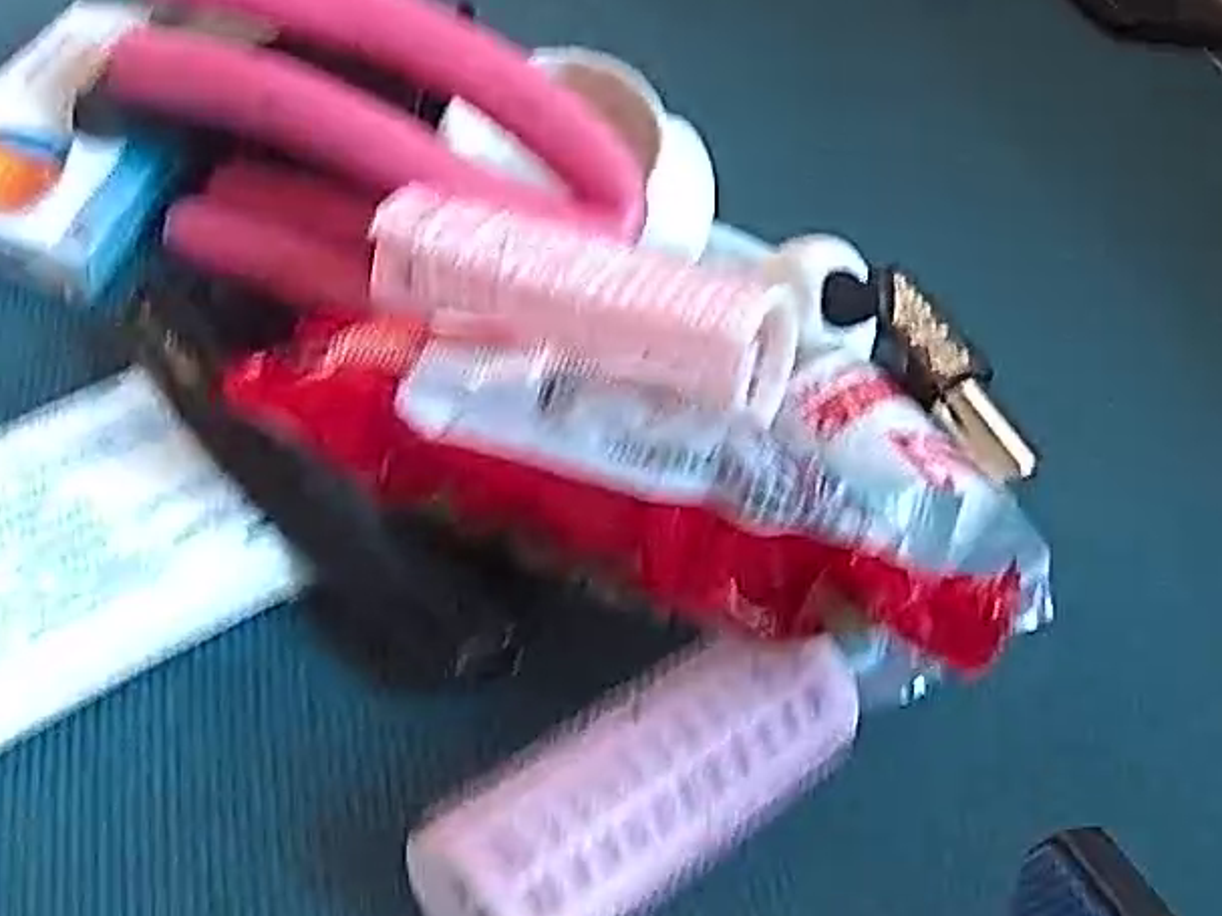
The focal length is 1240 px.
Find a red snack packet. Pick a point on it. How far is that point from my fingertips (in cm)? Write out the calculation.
Where the fingertips would meet: pixel (491, 796), depth ≈ 13.1 cm
Red snack packet: pixel (691, 506), depth ≈ 16.5 cm
Forward = object depth − fingertip depth = 16.5 − 13.1 = 3.4 cm
Right of the fingertips ≈ 2.7 cm
Down from the fingertips ≈ -3.0 cm
Straight-line distance = √(forward² + right² + down²) = √(3.4² + 2.7² + (-3.0)²) = 5.3 cm
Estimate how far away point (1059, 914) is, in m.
0.097
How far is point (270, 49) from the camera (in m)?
0.246
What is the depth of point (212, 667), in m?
0.204
